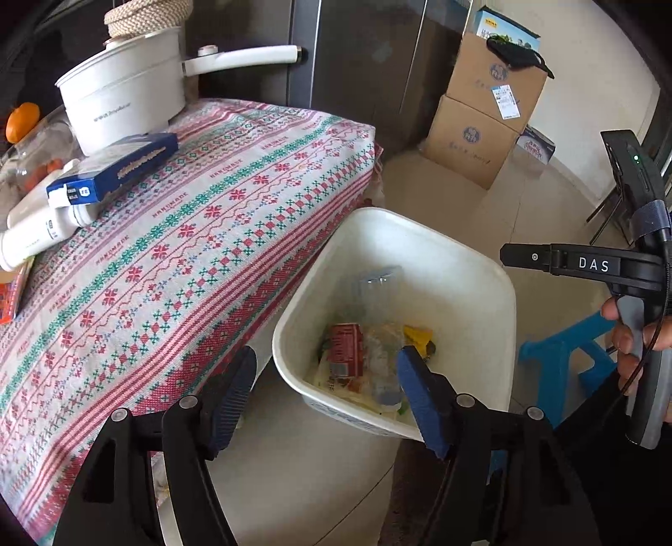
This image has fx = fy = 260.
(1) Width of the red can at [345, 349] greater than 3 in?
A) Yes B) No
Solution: B)
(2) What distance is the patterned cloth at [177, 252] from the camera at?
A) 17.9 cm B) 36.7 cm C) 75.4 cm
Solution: A)
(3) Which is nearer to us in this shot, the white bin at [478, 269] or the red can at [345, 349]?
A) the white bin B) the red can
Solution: A)
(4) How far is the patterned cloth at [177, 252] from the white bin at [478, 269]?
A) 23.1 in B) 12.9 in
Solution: B)
